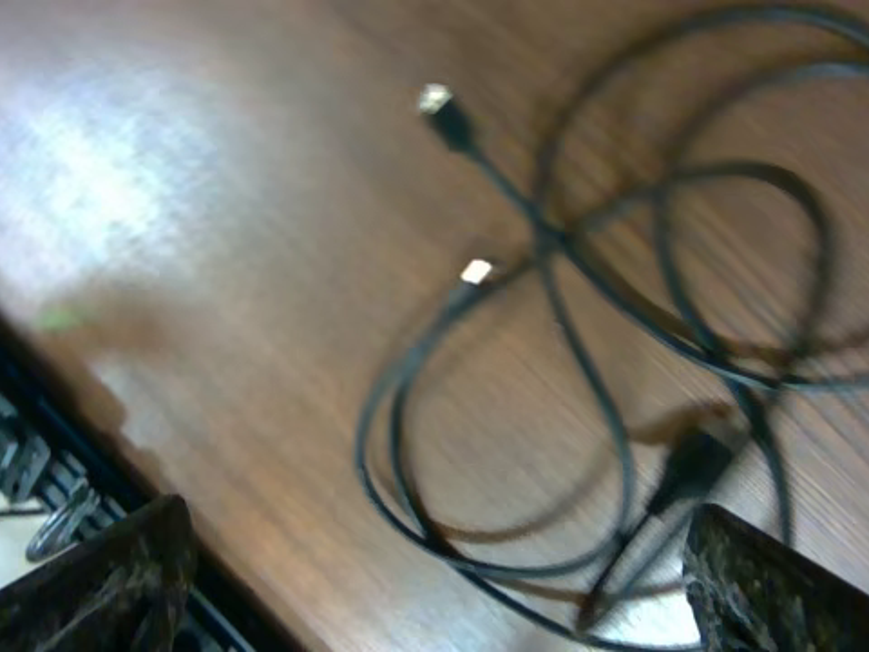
In the approach direction, what's the distance between the fingertips and the small plug seen at column 442, row 111, in m?
0.213 metres
What horizontal-and-vertical displacement aligns the gripper with the small plug seen at column 442, row 111, in m?
0.002 metres left; 0.048 metres up
